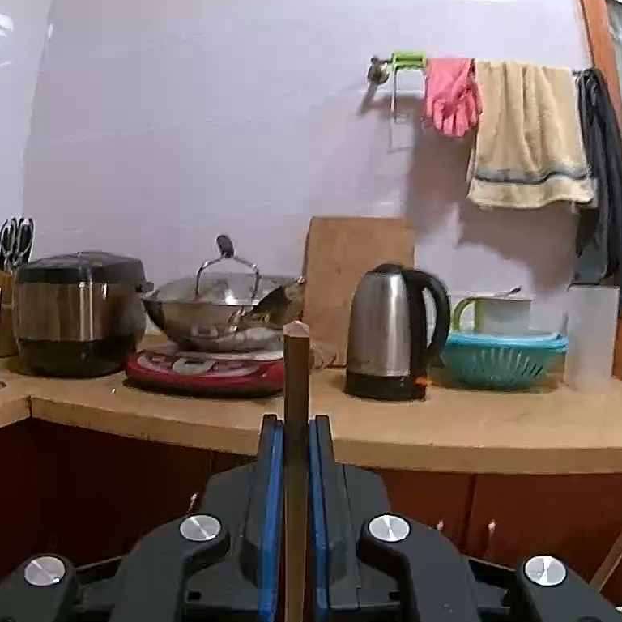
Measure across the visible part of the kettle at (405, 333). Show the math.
Actual size: about 17.2 cm
Endpoints: (349, 327), (446, 338)
Size in pixels = sqrt((446 - 349)^2 + (338 - 327)^2) = 98 px
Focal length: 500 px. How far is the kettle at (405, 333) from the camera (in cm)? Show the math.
Depth = focal length * actual size / size in pixels = 500 * 17.2 / 98 = 87.8 cm
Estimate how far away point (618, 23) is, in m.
1.20
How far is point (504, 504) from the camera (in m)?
0.60
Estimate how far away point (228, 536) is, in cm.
7.5
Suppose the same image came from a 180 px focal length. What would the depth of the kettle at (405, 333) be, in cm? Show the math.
Depth = focal length * actual size / size in pixels = 180 * 17.2 / 98 = 31.6 cm
